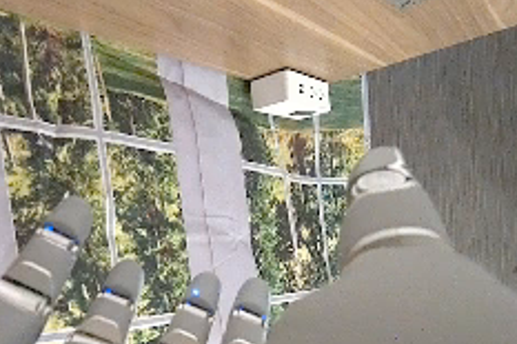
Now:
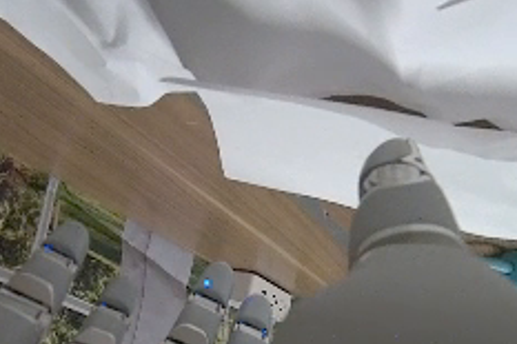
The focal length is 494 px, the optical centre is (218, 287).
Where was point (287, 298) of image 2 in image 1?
[324, 86]
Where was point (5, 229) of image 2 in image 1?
[64, 92]
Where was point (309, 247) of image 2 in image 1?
[331, 1]
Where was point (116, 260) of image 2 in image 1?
[161, 96]
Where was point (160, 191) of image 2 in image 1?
out of view
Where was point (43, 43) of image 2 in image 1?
out of view
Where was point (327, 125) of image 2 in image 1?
out of view
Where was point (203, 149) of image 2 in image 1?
out of view
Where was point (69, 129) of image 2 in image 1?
out of view
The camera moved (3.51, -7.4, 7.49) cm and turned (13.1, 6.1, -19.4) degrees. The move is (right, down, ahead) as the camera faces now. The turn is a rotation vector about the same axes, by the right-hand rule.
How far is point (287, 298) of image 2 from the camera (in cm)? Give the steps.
In image 1: (324, 86)
Lens distortion: small, but non-square pixels can throw off triangulation
Estimated depth: about 83.4 cm
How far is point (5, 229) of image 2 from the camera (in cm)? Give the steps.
In image 1: (64, 92)
Lens distortion: small, but non-square pixels can throw off triangulation
Estimated depth: about 46.8 cm
